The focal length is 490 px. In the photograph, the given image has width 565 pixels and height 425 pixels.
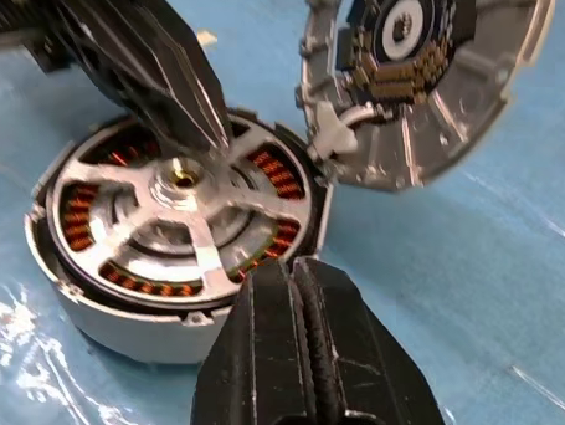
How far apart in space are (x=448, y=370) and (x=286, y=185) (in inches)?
3.19

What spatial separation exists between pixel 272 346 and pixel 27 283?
0.452 ft

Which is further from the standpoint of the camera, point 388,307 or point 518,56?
point 388,307

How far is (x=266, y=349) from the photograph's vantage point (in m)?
0.068

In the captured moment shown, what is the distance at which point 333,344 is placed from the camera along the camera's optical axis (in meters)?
0.070

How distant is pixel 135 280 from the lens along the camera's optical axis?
0.132 metres

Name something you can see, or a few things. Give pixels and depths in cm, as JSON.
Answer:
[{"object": "spoked rotor", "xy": [178, 178], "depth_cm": 15.3}, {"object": "motor housing", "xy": [113, 324], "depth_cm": 12.7}]

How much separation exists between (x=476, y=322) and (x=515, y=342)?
0.045 feet

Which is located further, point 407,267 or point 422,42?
point 407,267

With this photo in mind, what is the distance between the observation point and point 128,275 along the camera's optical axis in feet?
0.437

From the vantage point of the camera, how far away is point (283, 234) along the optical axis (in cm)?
15.0

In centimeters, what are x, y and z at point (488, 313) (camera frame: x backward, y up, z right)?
(-18.3, -3.7, 7.4)

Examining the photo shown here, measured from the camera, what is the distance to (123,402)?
0.480 ft

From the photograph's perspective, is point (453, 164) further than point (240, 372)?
Yes

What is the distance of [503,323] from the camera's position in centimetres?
18.0

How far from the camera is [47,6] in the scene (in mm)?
151

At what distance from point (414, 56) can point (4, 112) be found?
0.201 m

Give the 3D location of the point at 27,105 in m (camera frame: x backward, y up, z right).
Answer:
(-0.241, 0.055, -0.130)
